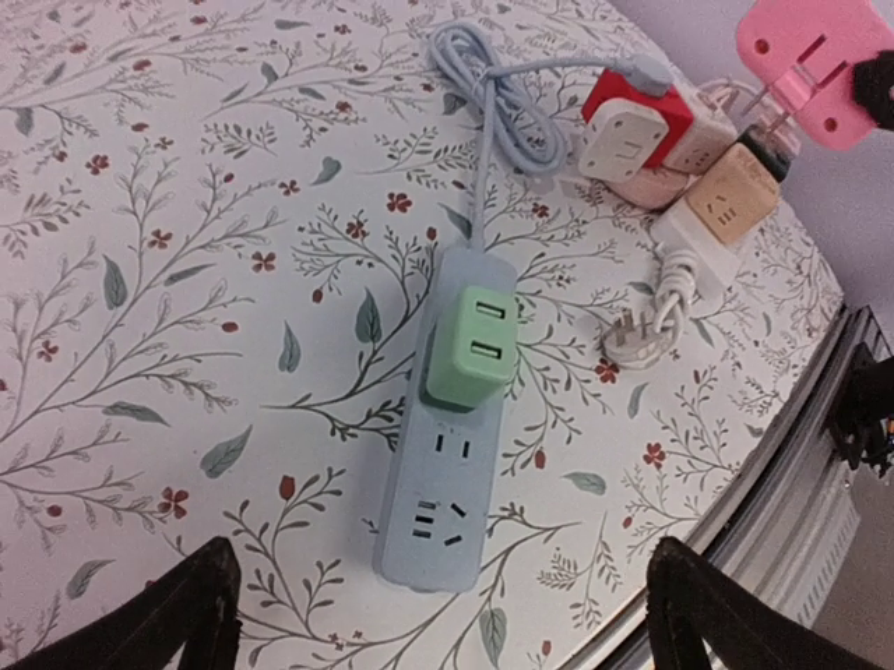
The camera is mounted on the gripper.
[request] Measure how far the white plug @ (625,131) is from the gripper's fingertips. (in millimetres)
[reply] 300 mm.
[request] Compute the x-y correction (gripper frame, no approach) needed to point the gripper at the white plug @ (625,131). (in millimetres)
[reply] 124 mm to the right and 87 mm up.
